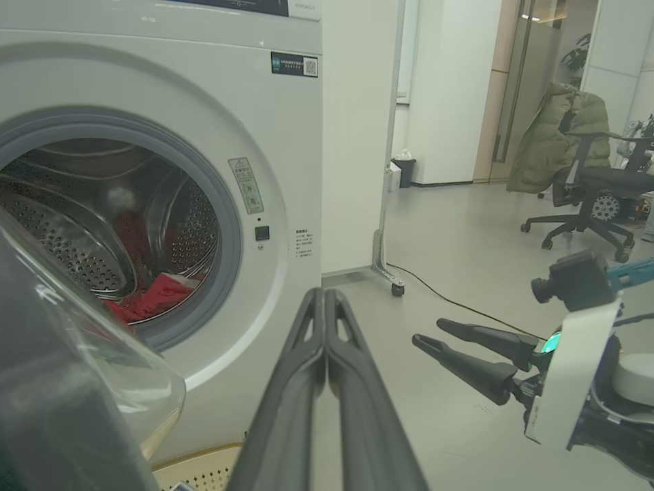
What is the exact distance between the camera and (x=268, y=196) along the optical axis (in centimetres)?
47.5

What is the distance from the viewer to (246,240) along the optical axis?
1.599 feet

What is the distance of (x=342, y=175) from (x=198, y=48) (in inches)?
32.98

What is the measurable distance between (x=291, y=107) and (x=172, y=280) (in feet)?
1.073

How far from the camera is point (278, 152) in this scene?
0.443 m

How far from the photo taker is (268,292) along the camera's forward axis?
531 mm

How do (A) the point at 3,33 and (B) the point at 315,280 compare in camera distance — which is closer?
(A) the point at 3,33

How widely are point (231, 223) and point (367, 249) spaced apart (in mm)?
919

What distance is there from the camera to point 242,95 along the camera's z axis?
396 mm

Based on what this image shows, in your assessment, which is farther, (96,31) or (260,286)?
(260,286)

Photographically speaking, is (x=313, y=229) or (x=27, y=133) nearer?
(x=27, y=133)

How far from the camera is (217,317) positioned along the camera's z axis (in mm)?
510

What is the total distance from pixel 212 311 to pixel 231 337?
5.7 cm

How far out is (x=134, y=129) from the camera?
0.378 m

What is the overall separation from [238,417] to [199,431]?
6.9cm

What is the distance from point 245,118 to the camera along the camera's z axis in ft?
1.334

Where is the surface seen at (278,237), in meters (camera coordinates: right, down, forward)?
(-0.074, -0.012, 0.505)

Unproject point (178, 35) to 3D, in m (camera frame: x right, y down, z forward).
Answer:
(-0.156, -0.222, 0.349)

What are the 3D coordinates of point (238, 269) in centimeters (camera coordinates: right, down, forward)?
(-13.4, 3.7, 49.9)

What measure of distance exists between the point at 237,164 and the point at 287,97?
4.16 inches

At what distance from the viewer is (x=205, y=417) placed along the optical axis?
0.556 m
